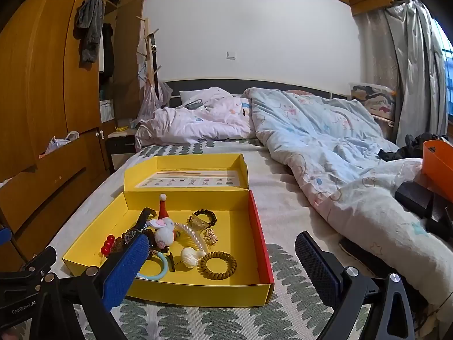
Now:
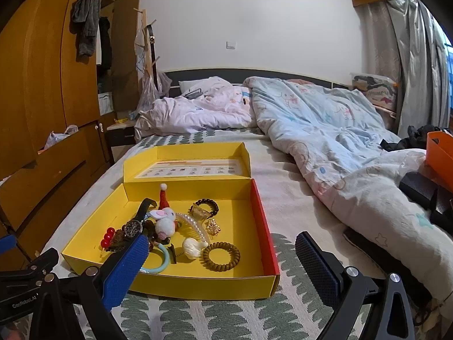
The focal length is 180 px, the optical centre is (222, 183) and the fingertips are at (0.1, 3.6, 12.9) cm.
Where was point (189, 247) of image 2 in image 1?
[187, 256]
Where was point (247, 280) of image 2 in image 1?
[243, 288]
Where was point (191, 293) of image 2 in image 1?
[189, 300]
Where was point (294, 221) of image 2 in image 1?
[290, 231]
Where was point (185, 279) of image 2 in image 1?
[183, 286]
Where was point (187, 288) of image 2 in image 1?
[184, 295]
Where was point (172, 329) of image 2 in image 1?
[170, 334]
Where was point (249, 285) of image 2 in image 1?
[245, 293]
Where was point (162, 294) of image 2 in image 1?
[161, 301]
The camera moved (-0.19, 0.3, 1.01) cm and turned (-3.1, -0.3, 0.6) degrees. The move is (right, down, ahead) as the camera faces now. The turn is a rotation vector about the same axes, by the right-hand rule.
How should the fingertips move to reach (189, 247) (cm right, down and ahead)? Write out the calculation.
In image 1: (187, 256)
Lens distortion: small
Without the rotation = (187, 256) rotated by (3.1, 0.3, -0.6) degrees = (189, 245)
Disparity in y = 245 - 247 = -2 px, too small to triangulate
Depth by eye: about 24.5 cm
Right of the camera: about -4.8 cm
Down from the camera: about 9.2 cm
From the fingertips = (right, down, depth) - fingertips = (-4.8, 9.2, 24.5) - (0.1, 3.6, 12.9) = (-4.9, 5.6, 11.6) cm
Between the fingers? no
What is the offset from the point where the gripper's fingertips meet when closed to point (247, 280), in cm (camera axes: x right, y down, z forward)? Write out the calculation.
In image 1: (243, 288)
Lens distortion: too large to triangulate
Depth by eye: about 17.4 cm
Right of the camera: about 2.7 cm
Down from the camera: about 10.6 cm
From the fingertips = (right, down, depth) - fingertips = (2.7, 10.6, 17.4) - (0.1, 3.6, 12.9) = (2.6, 7.0, 4.5) cm
Between the fingers? no
